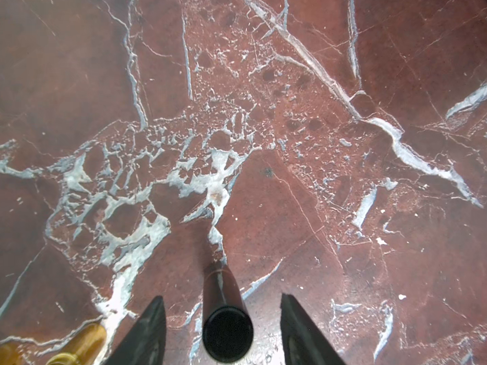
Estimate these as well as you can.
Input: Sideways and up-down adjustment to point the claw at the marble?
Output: 6.5 centimeters to the right / 3.8 centimeters up
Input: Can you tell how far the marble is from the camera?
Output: about 18.4 centimeters
